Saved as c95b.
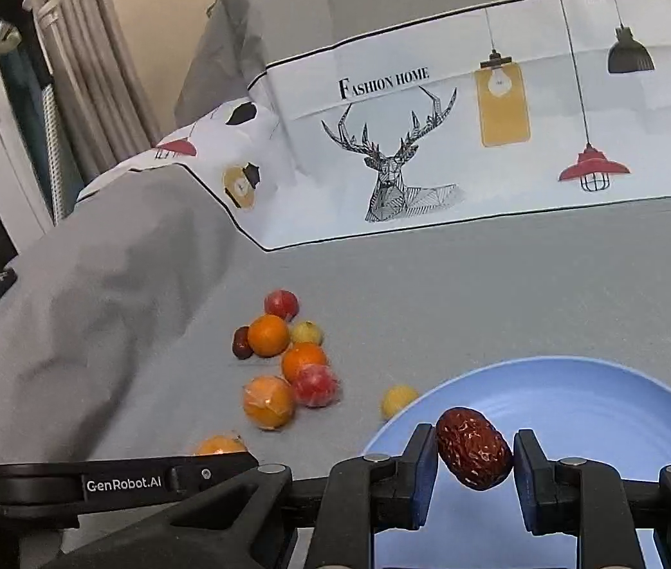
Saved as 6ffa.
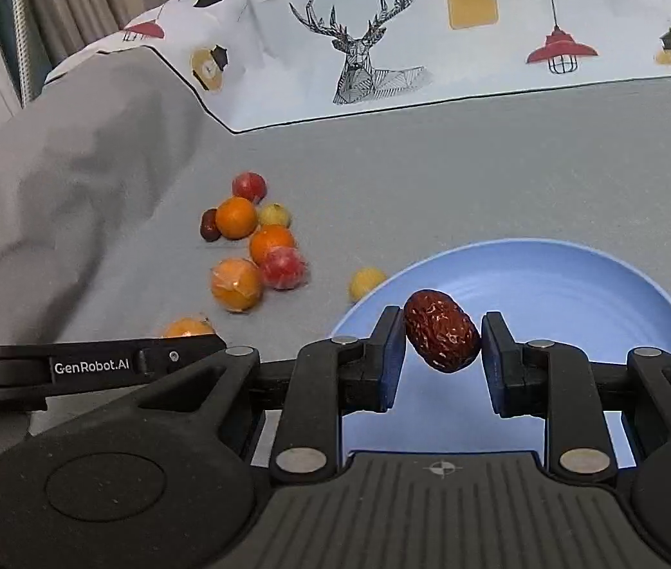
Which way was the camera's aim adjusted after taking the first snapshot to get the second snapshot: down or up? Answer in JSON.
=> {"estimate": "down"}
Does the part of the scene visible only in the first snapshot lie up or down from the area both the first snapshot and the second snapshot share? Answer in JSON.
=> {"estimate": "up"}
